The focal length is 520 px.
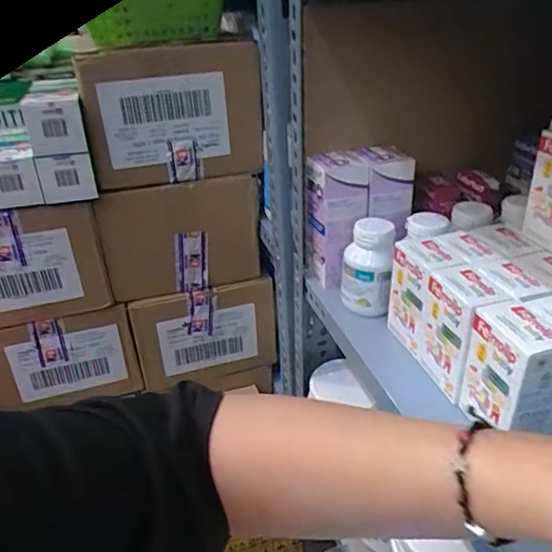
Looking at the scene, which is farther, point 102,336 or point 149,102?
point 102,336

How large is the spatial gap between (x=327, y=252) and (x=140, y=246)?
0.278m

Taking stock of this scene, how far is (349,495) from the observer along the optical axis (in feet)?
0.862

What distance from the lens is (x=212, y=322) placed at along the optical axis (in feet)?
2.538

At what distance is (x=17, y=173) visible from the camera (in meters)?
0.591

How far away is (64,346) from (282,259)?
1.105ft

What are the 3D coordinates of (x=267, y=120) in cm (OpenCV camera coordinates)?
(-1.0, -18.3, 60.9)

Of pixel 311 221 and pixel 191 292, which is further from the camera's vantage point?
pixel 191 292

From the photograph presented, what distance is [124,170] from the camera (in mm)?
642

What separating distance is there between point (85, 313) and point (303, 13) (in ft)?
1.548

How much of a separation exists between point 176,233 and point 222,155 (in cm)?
12.2

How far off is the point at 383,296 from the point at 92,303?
41.2cm

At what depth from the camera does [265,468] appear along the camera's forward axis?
0.277 metres

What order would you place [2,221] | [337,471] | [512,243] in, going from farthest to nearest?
1. [2,221]
2. [512,243]
3. [337,471]

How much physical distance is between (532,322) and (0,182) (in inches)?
22.09

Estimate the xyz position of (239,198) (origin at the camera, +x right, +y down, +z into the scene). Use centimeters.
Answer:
(-5.0, -10.5, 70.2)

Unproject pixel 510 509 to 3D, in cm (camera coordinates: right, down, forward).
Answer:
(9.6, 9.6, 21.3)

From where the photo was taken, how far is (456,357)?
396 mm

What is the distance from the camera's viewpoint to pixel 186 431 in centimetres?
29.1

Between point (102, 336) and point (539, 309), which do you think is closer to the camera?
point (539, 309)

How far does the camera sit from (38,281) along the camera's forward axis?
0.670 meters

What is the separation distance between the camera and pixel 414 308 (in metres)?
0.446

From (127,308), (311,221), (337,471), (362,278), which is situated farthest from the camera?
(127,308)
